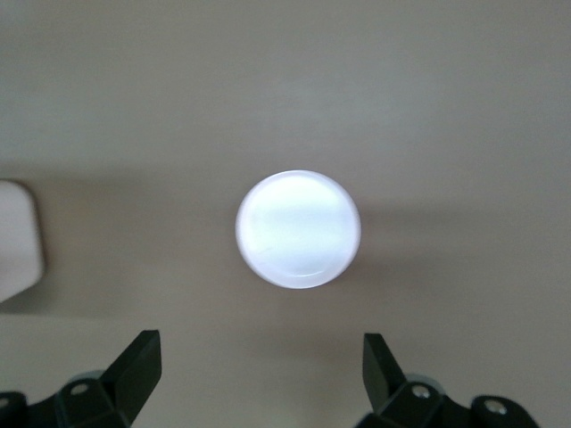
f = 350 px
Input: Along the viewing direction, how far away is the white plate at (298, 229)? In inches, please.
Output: The camera is 21.3 inches from the white plate at (298, 229).
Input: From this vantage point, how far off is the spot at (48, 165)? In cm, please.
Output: Looks like 59.1 centimetres.
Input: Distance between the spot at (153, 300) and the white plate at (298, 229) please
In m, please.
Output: My estimate is 0.291 metres.
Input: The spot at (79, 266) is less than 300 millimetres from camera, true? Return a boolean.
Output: false
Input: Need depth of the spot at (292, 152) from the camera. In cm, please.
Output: Estimated at 52.5 centimetres.
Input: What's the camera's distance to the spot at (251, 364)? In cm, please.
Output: About 60.1 centimetres.
